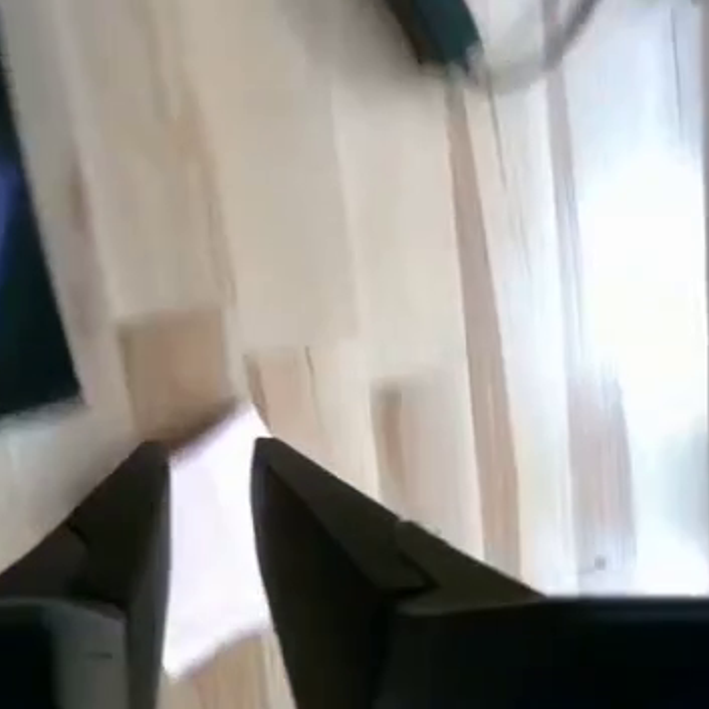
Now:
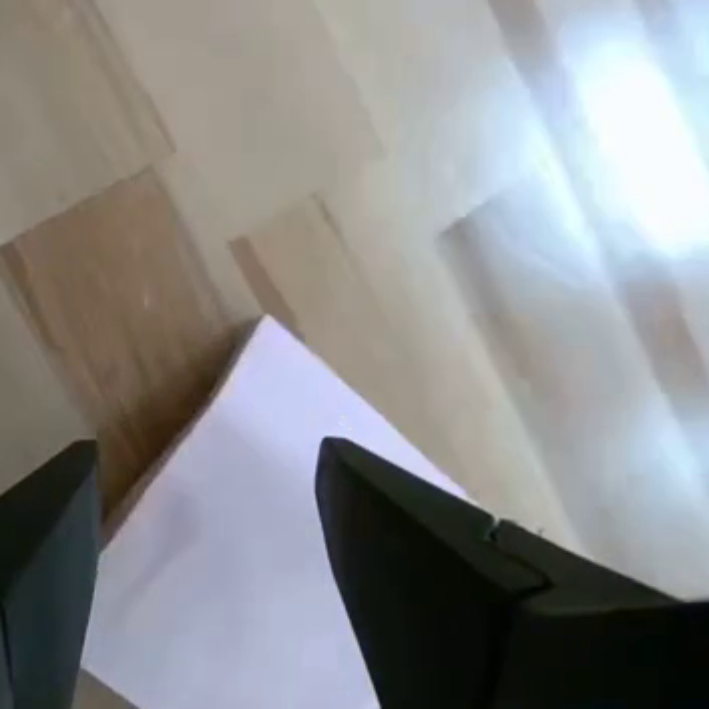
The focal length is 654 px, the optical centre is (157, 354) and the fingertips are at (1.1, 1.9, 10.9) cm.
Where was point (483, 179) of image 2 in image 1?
[413, 364]
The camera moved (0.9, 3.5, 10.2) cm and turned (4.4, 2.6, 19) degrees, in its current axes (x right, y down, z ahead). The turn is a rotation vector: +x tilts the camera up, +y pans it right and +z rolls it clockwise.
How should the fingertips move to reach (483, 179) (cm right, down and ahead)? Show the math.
In image 1: (413, 364)
Lens distortion: small
With the camera's turn undone = (413, 364) rotated by (-4.4, -2.6, -19) degrees = (377, 335)
Shift in y = 335 - 179 = 156 px
Pixels from centre = 335 - 354 = -19 px
Depth = (focal length · move down - pixels from centre · move ahead) / shift = (654 · 3.5 - (-19) · 10.2) / 156 = (2289 - (-193.8)) / 156 = 2482.8 / 156 = 15.9 cm
Right of the camera = (x - centre x) · depth / focal length = (483 - 157) · 15.9 / 654 = 7.9 cm
Down from the camera = (y - centre y) · depth / focal length = (179 - 354) · 15.9 / 654 = -4.3 cm
From the fingertips = (right, down, depth) - fingertips = (7.9, -4.3, 15.9) - (1.1, 1.9, 10.9) = (6.8, -6.2, 5.0) cm
Between the fingers? no
